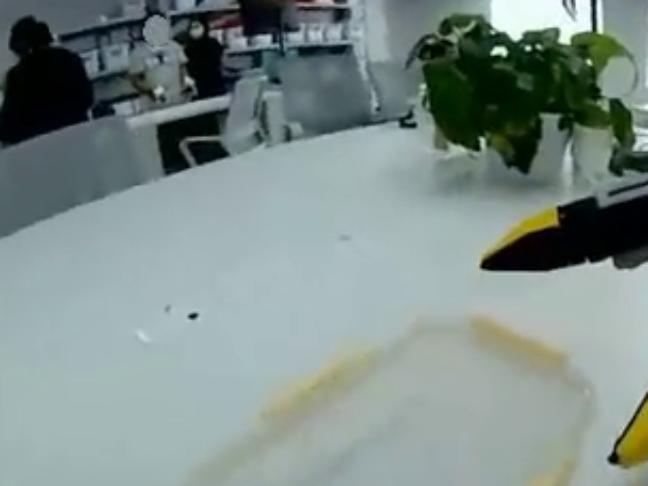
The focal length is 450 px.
Operator: Distance from camera: which is greater, the potted plant at pixel x=521, y=94 or the white tabletop at pixel x=28, y=367? Answer in JSON.
Robot: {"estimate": "potted plant"}
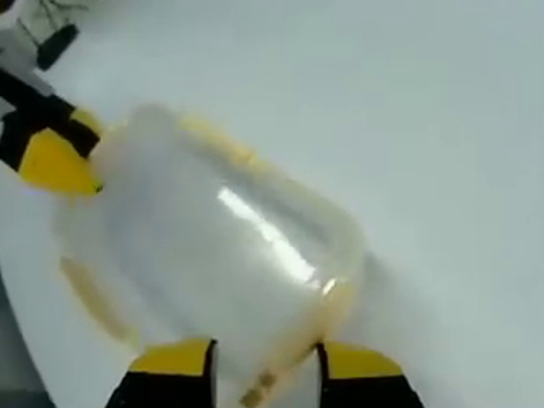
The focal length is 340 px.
Operator: Distance from camera: which is greater, the spot at pixel x=500, y=252 or the spot at pixel x=408, y=103? Answer in JSON.
Robot: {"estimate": "spot at pixel x=408, y=103"}
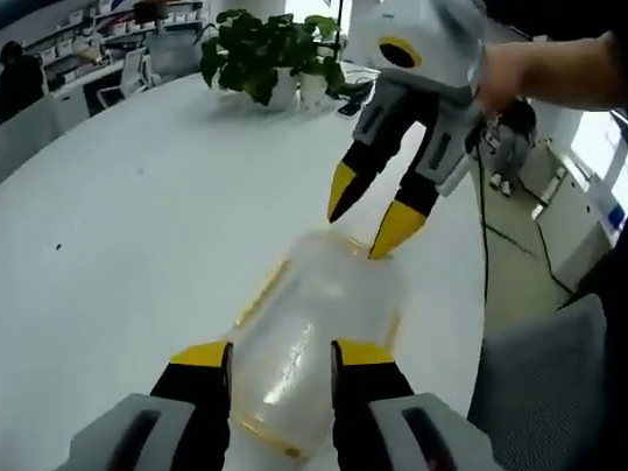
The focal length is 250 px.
Operator: Distance from camera: which is greater, the potted green plant at pixel x=260, y=54 or the white round table at pixel x=103, y=236? Answer in JSON.
Robot: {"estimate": "potted green plant"}
